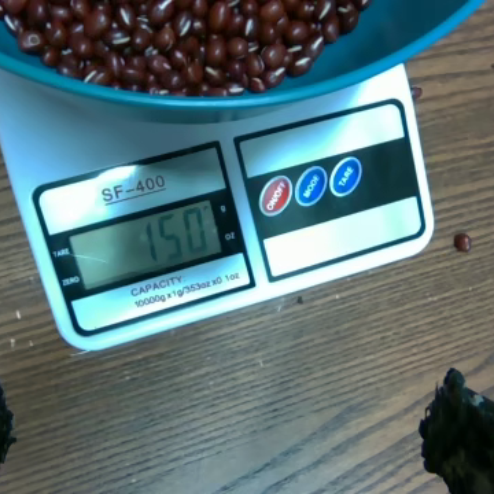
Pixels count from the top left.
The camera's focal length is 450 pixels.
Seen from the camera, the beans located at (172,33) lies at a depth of 126 millimeters.
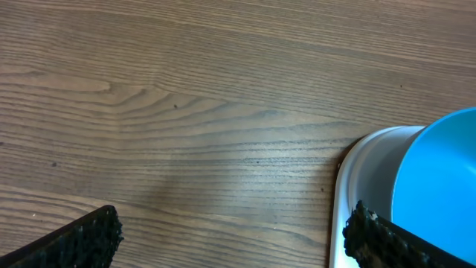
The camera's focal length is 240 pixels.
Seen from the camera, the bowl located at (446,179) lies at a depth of 214 millimeters.
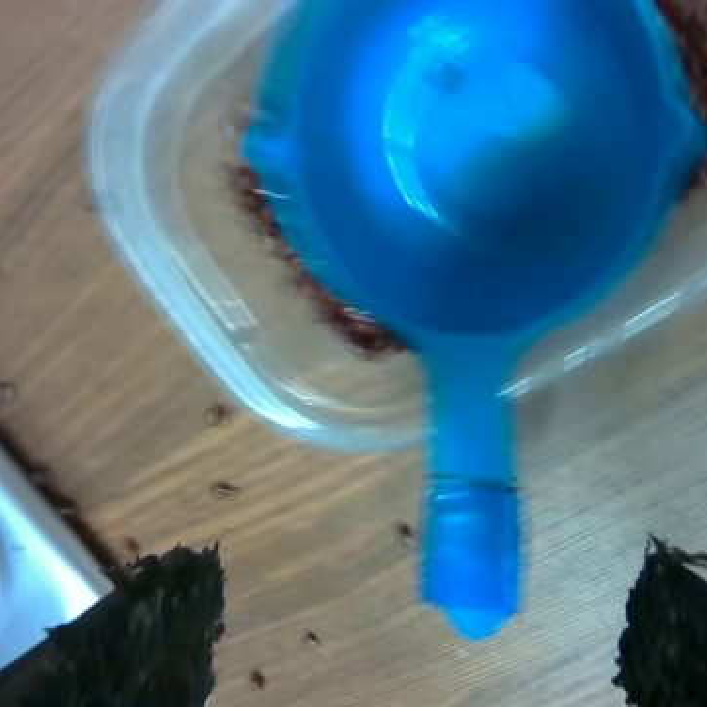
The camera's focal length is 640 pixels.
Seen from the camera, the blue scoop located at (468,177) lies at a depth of 181 millimeters.
